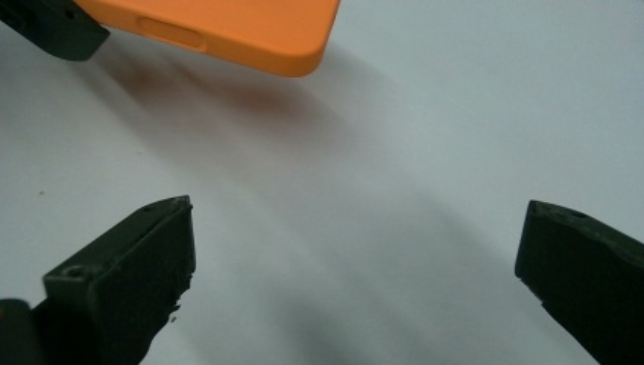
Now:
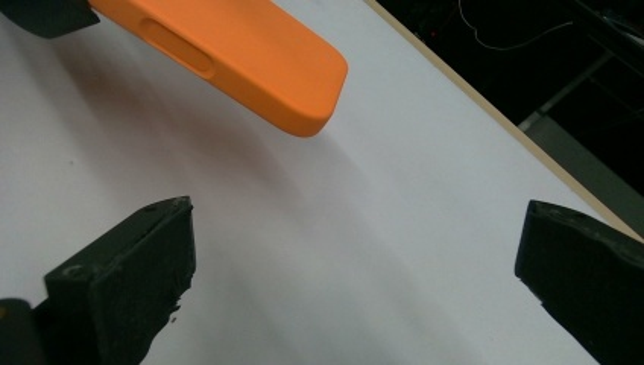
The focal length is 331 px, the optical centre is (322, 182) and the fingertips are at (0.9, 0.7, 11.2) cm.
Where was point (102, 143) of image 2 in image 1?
[156, 129]
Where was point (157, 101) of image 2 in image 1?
[190, 79]
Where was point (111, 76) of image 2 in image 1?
[148, 69]
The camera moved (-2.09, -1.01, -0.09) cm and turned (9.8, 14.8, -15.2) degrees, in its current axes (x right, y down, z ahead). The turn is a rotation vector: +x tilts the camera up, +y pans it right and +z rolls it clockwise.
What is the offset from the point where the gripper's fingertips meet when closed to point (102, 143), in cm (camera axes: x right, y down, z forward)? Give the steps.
In image 1: (156, 129)
Lens distortion: small
Without the rotation = (156, 129) rotated by (-9.8, -14.8, 15.2) degrees = (54, 121)
Shift in x = 54 − 102 = -48 px
Pixels from centre = 54 − 322 = -268 px
Depth = (focal length × move right − pixels from centre × move ahead) ÷ shift = (331 × (-2.09) − (-268) × (-0.09)) ÷ (-48) = (-691.79 − 24.12) ÷ (-48) = -715.91 ÷ (-48) = 14.9 cm
Right of the camera = (x − centre x) × depth ÷ focal length = (102 − 322) × 14.9 ÷ 331 = -9.9 cm
Down from the camera = (y − centre y) × depth ÷ focal length = (143 − 182) × 14.9 ÷ 331 = -1.8 cm
Offset = (right, down, depth) − fingertips = (-9.9, -1.8, 14.9) − (0.9, 0.7, 11.2) = (-10.8, -2.5, 3.7) cm
Between the fingers? no
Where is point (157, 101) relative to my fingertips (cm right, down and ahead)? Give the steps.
In image 1: (190, 79)
Lens distortion: small
Without the rotation = (190, 79) rotated by (-9.8, -14.8, 15.2) degrees = (117, 83)
Shift in x = 117 − 157 = -40 px
Pixels from centre = 117 − 322 = -205 px
Depth = (focal length × move right − pixels from centre × move ahead) ÷ shift = (331 × (-2.09) − (-205) × (-0.09)) ÷ (-40) = (-691.79 − 18.45) ÷ (-40) = -710.24 ÷ (-40) = 17.8 cm
Right of the camera = (x − centre x) × depth ÷ focal length = (157 − 322) × 17.8 ÷ 331 = -8.9 cm
Down from the camera = (y − centre y) × depth ÷ focal length = (101 − 182) × 17.8 ÷ 331 = -4.4 cm
Offset = (right, down, depth) − fingertips = (-8.9, -4.4, 17.8) − (0.9, 0.7, 11.2) = (-9.8, -5.1, 6.6) cm
Between the fingers? no
